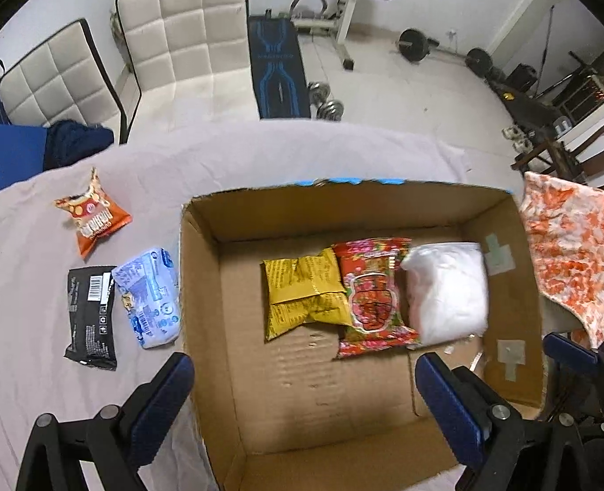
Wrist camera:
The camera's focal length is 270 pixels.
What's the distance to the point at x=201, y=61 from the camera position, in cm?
69.6cm
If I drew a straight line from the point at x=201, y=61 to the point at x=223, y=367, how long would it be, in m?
0.905m
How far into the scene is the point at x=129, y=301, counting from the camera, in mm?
247mm
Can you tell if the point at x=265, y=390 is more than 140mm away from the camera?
yes
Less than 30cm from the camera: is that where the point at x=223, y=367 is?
yes
